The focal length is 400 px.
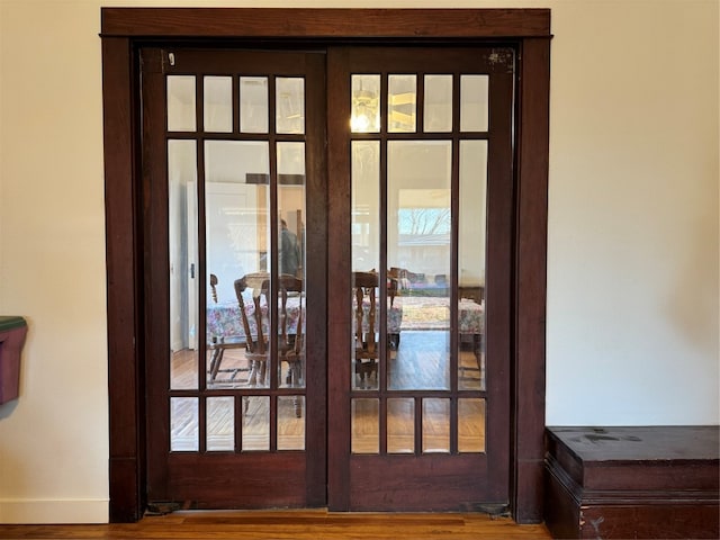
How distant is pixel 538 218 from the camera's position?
5.32 ft

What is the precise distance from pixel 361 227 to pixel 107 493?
155 cm

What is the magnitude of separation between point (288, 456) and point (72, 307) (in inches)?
43.4

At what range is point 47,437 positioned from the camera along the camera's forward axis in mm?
1646

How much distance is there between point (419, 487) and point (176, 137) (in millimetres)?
1834

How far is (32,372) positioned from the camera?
5.37 feet

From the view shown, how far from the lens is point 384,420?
1.74 meters

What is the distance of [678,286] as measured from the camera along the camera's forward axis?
5.37 ft

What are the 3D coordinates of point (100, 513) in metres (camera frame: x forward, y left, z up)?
(1.65, 1.08, -1.02)

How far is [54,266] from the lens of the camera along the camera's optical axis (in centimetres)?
162

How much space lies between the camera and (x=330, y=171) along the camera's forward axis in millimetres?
1664

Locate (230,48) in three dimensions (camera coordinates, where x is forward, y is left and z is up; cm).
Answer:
(167, 55, 93)

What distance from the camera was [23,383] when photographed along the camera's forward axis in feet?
5.37

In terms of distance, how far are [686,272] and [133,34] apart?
8.04 feet

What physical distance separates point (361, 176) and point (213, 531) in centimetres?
159

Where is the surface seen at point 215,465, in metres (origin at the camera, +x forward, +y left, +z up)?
(1.73, 0.63, -0.85)

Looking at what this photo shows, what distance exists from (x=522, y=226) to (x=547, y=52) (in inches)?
27.8

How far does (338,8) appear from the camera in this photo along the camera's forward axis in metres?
1.58
